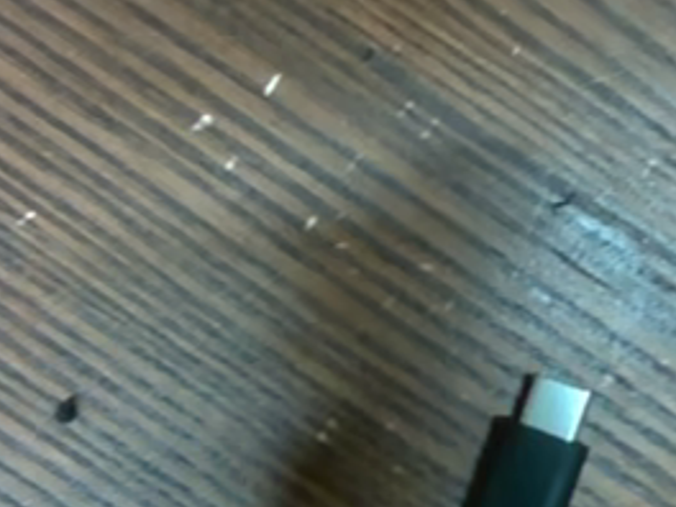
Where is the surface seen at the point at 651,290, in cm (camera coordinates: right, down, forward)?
(4.5, 0.5, 11.4)

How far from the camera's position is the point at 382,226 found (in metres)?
0.118

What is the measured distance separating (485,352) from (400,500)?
0.024 m

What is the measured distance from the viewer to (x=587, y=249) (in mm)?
115

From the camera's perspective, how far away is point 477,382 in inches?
4.54

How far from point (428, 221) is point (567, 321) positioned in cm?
2.4

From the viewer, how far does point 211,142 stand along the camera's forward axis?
0.399 ft

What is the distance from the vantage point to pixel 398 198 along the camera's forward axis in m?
0.118

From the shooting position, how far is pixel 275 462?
0.385ft

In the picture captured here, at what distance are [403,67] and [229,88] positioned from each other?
0.025m

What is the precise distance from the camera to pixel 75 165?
0.404 ft

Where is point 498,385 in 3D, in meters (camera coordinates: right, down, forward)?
(0.023, 0.019, 0.115)

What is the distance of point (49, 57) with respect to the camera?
0.409 feet

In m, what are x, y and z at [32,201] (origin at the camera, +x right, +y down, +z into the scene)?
(-0.042, -0.007, 0.123)

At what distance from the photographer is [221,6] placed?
123 millimetres

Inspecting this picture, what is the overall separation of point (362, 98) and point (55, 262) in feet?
0.160

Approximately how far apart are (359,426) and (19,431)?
4.8 cm

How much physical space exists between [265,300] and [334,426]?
0.80 inches
